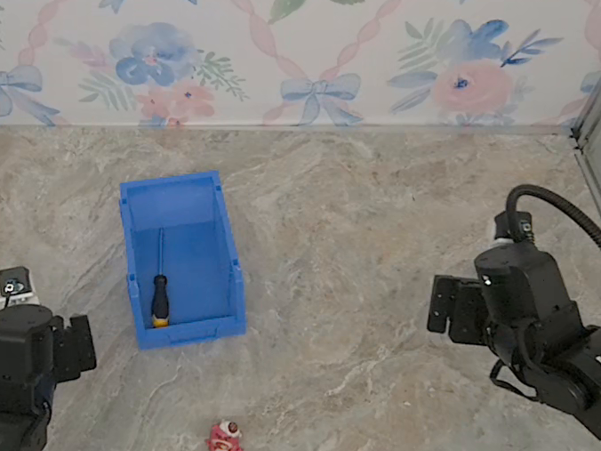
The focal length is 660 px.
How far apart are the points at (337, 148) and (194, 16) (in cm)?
34.7
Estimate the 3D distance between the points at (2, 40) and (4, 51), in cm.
2.3
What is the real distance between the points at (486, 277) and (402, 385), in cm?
37.1
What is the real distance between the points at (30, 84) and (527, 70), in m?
0.878
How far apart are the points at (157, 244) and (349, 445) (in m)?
0.418
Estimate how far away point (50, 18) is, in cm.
107.7
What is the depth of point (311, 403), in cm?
90.9
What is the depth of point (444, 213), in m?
1.112
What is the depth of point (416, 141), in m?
1.213
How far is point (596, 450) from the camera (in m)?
0.869
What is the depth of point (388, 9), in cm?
106.9
